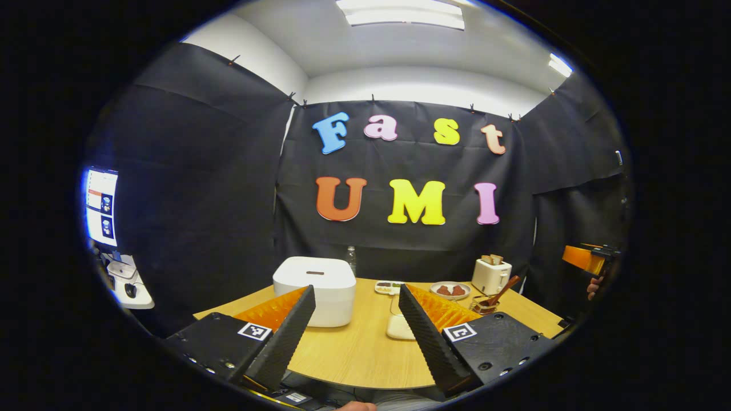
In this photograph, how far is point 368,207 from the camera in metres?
1.065

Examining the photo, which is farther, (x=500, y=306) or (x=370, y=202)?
(x=370, y=202)

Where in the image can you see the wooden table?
[353, 353]

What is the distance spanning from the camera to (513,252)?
795mm

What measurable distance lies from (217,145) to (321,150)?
67.7cm

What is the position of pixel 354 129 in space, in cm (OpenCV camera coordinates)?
(-6.8, -60.2, 113.2)

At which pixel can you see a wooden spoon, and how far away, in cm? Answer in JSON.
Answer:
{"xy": [508, 285], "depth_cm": 33.6}

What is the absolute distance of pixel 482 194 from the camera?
927mm

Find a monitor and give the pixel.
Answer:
(101, 205)

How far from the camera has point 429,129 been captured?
1050 mm

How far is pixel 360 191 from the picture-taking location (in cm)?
108.5

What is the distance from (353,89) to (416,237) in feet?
5.378

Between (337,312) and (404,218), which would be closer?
(337,312)

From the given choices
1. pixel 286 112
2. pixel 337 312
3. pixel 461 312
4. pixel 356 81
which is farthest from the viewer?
pixel 356 81

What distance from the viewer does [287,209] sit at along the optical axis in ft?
3.555

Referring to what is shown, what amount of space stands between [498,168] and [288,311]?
49.39 inches

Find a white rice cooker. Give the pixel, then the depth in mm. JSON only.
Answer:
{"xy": [319, 288], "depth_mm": 388}

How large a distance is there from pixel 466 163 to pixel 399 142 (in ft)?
1.491

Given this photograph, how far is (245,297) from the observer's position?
19.58 inches

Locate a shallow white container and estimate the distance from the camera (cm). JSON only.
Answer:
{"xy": [396, 325], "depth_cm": 42.8}

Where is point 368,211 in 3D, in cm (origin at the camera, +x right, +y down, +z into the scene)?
(1.8, 2.6, 106.1)

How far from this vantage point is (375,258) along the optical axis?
101.5 centimetres

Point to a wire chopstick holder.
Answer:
(485, 307)
